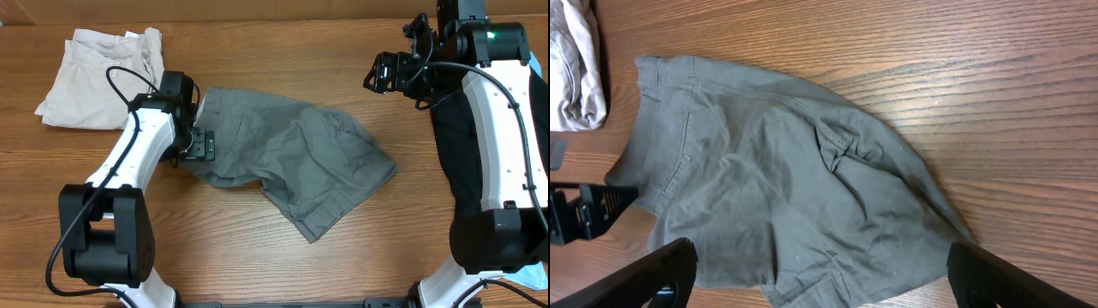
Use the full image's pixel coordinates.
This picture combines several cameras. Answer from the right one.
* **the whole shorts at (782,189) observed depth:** 34.9 cm
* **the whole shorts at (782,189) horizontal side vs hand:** left
